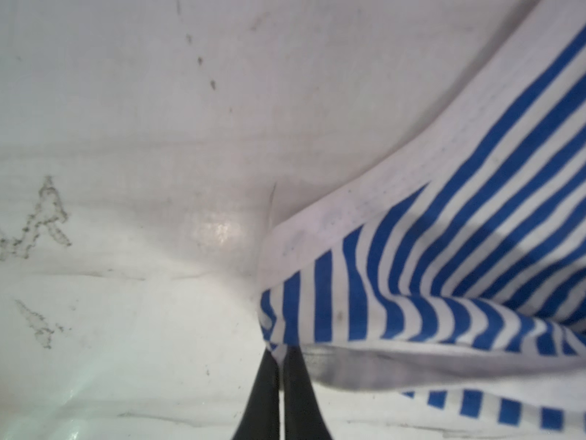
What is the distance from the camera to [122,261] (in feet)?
0.30

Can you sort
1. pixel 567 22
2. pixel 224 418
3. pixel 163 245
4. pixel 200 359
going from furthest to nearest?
pixel 224 418 > pixel 200 359 > pixel 163 245 > pixel 567 22

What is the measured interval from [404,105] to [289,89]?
0.03 m

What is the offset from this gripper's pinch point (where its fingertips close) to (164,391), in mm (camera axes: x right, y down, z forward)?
(-63, 34, 33)

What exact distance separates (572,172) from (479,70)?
1.58 inches

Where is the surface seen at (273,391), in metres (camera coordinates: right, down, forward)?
(-0.006, 0.045, 0.070)

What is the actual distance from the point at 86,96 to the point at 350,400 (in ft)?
0.51

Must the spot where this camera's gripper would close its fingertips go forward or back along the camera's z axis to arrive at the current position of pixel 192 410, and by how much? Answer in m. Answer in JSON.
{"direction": "forward", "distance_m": 0.039}

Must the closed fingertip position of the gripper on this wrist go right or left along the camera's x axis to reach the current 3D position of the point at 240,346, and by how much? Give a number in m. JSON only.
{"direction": "left", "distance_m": 0.019}

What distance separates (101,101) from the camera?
6.9cm

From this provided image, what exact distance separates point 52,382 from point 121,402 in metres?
0.04

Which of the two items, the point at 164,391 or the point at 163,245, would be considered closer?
the point at 163,245

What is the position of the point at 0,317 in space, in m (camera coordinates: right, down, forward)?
(-0.136, 0.042, 0.110)

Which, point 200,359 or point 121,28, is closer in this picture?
point 121,28

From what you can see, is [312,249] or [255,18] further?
[312,249]

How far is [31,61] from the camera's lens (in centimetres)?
6.5

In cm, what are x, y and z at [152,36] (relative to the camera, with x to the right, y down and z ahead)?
(-3.6, -4.4, 6.2)

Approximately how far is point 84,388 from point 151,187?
127 mm

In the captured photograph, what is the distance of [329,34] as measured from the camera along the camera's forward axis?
60 mm

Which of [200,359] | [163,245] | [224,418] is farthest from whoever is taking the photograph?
[224,418]

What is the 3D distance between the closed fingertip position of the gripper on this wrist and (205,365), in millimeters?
46

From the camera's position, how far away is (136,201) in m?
0.08

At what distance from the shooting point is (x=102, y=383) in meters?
0.13

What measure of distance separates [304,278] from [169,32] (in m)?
0.08

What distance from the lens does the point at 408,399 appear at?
0.12m

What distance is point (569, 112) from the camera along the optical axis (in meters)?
0.07

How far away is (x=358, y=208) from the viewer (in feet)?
0.26
